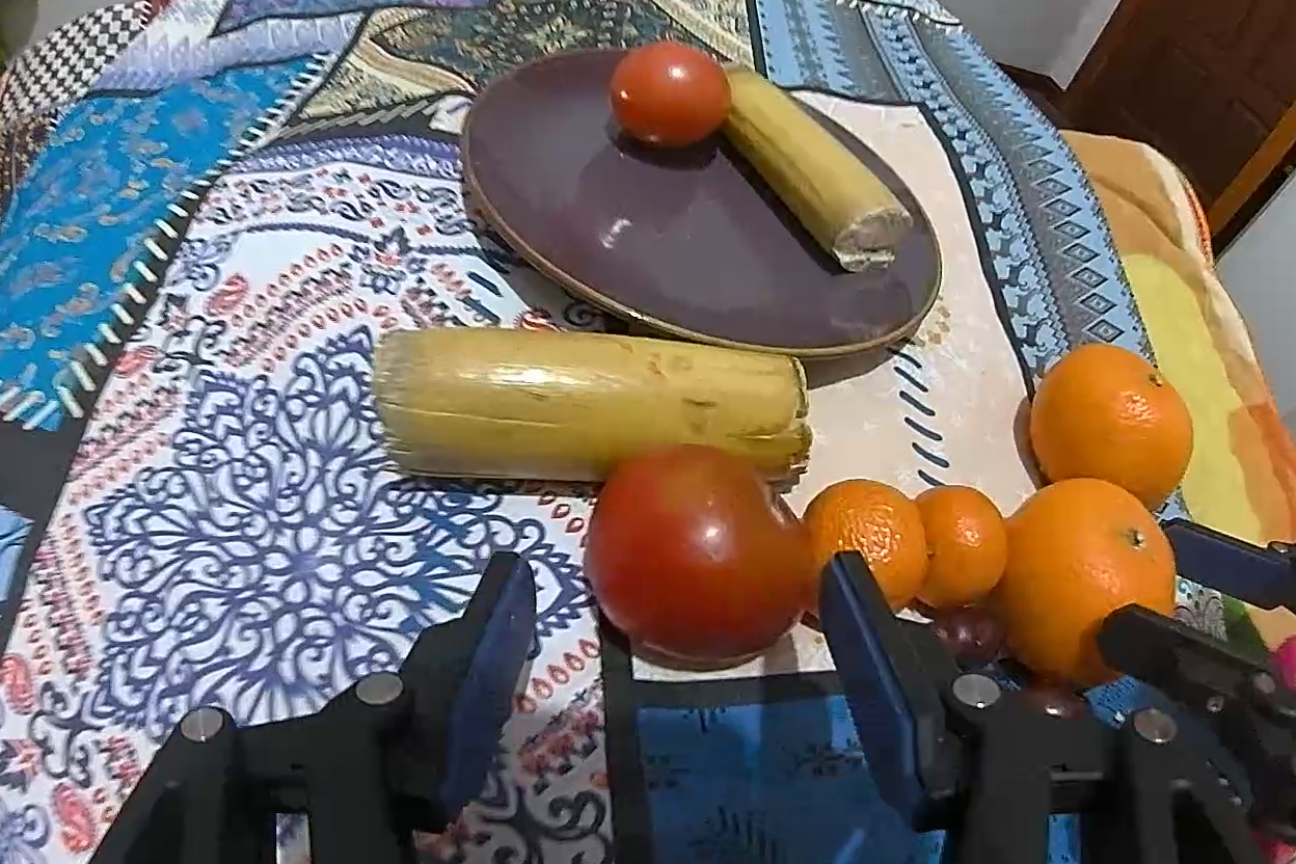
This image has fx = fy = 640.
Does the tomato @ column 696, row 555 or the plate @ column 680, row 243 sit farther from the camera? The plate
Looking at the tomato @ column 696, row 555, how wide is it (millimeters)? Roughly 43 mm
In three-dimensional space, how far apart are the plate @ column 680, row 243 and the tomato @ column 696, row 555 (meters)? Roughly 0.13 m
